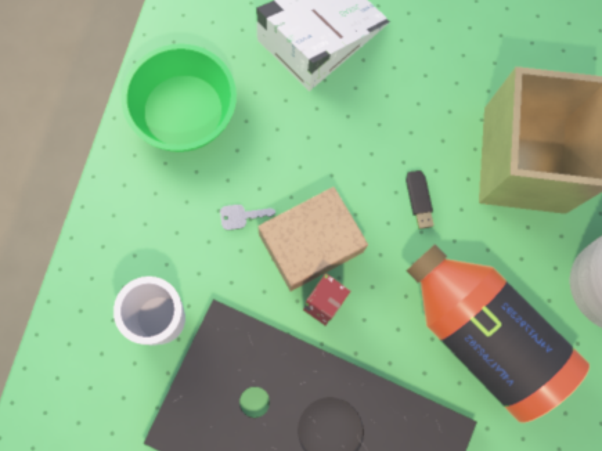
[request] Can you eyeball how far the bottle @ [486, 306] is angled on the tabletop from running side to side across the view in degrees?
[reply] 47
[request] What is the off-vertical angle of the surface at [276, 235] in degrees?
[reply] 90
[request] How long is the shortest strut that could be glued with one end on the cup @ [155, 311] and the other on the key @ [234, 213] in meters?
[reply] 0.068
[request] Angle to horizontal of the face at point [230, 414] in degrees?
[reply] 0
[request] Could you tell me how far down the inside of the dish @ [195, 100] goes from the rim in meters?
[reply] 0.028
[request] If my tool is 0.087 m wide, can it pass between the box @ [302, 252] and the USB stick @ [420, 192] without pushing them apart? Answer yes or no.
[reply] No
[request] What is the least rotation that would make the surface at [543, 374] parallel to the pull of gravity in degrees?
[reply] 79
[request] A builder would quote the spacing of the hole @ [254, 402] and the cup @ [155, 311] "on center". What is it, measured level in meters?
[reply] 0.100
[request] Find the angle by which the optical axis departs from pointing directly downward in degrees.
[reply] 15
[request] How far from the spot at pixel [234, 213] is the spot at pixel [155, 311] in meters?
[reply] 0.102
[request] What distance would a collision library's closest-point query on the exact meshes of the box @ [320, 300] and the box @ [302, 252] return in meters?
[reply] 0.007
